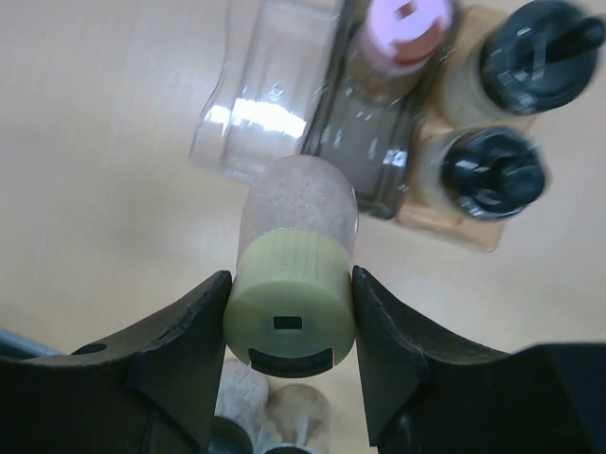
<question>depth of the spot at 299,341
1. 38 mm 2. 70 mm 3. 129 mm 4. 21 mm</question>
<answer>3. 129 mm</answer>
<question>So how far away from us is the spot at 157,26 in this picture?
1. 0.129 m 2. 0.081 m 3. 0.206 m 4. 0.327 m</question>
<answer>4. 0.327 m</answer>
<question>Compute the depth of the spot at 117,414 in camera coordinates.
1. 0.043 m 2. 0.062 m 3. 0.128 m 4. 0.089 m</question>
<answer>2. 0.062 m</answer>
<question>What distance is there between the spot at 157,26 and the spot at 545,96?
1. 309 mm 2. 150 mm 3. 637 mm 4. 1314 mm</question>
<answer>1. 309 mm</answer>
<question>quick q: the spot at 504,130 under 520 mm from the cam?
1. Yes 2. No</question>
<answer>1. Yes</answer>
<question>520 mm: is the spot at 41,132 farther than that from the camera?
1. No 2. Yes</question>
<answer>1. No</answer>
